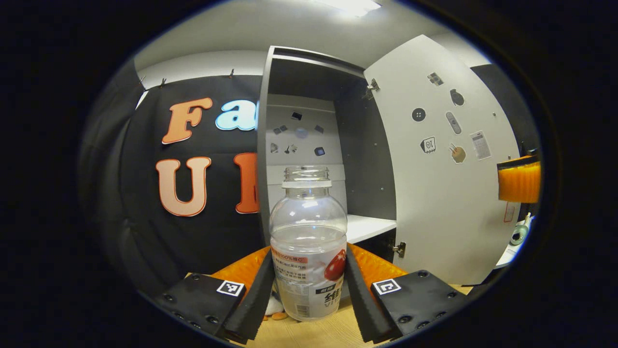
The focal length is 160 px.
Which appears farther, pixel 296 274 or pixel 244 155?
pixel 244 155

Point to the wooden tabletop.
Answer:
(314, 333)

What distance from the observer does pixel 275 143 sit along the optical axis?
57.3cm

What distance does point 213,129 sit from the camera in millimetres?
613

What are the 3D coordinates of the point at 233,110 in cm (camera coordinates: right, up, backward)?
(-38.6, 39.0, -67.1)

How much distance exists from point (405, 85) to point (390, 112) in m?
0.110

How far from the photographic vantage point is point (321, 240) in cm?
9.6

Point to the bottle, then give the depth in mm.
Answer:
(309, 246), 92 mm

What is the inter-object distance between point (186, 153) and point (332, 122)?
2.285ft

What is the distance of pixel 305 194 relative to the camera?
0.353 feet

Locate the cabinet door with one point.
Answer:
(444,193)

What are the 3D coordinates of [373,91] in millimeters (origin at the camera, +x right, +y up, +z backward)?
(222, 328, -414)

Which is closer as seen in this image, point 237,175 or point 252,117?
point 237,175

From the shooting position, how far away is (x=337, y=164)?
0.623m

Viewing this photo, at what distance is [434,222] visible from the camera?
0.843 feet

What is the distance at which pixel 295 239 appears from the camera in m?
0.096

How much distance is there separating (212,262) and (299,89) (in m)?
0.957

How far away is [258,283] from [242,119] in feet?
2.580

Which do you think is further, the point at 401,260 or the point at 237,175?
the point at 237,175

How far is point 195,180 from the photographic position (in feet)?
1.771
